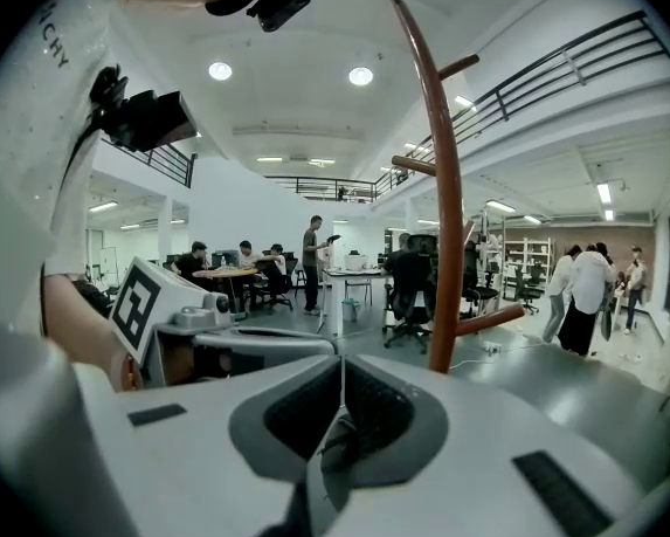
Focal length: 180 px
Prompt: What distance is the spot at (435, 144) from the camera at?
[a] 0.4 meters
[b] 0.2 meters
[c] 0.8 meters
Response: b

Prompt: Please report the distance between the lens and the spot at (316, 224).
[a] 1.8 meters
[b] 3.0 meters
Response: b

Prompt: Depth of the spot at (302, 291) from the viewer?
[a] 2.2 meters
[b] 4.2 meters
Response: b

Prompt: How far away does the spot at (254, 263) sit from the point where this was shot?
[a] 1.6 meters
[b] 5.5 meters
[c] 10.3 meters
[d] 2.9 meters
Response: d

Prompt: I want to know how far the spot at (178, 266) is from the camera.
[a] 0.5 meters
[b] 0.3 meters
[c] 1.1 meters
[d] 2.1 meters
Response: d

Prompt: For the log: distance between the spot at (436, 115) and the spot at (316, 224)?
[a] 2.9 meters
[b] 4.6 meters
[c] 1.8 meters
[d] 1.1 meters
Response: a

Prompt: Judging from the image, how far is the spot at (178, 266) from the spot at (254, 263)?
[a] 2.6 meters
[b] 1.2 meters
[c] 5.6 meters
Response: b

